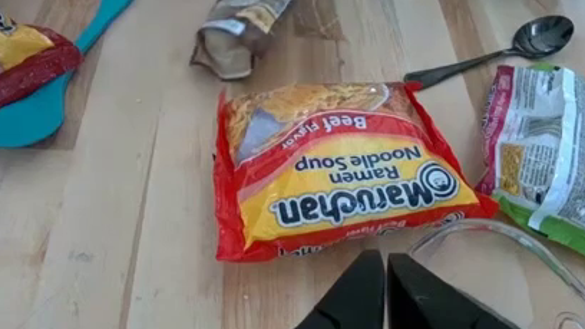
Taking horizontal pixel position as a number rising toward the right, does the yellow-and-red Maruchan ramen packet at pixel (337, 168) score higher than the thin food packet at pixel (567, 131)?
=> no
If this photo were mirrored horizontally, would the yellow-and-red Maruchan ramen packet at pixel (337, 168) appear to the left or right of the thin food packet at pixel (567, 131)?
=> right
